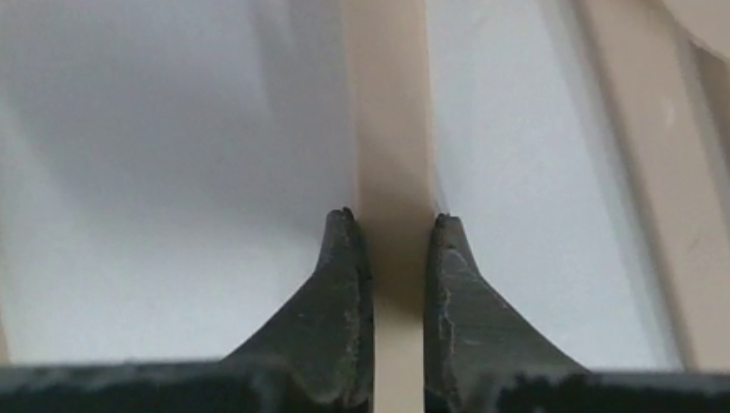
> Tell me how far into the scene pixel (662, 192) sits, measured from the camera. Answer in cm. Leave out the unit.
14.8
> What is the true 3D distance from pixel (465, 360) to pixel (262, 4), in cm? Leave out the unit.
9.5
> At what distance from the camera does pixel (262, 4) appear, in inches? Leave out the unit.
5.7
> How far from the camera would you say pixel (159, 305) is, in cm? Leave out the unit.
16.4
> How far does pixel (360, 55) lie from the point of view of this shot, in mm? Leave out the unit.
131
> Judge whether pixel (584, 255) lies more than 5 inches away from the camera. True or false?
true
